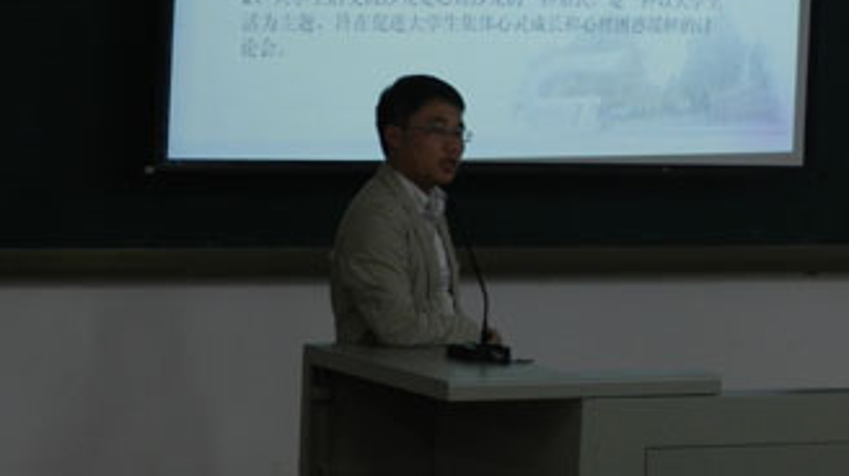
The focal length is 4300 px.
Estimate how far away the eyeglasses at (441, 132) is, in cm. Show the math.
Opposite edges: (405, 125), (471, 136)
Real size ≈ 15.0 cm
Size in the image = √((471 − 405)² + (136 − 125)²) = 67 px
Depth = focal length × real size / size in the image = 4300 × 15.0 / 67 = 962.7 cm
